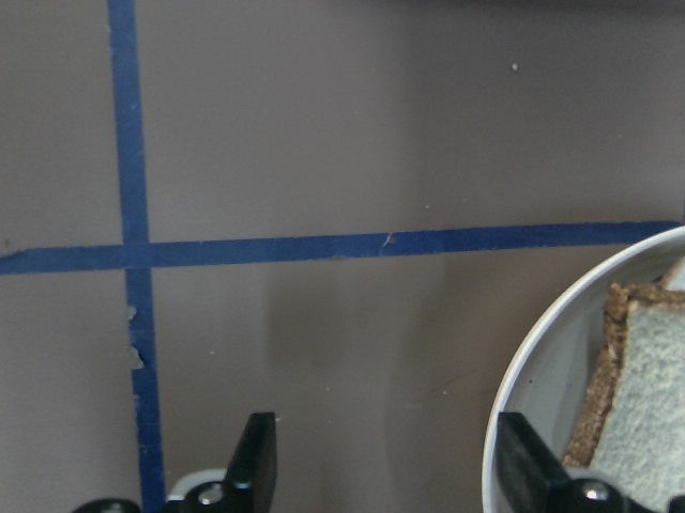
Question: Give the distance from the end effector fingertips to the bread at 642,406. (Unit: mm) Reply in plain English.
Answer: Roughly 103 mm.

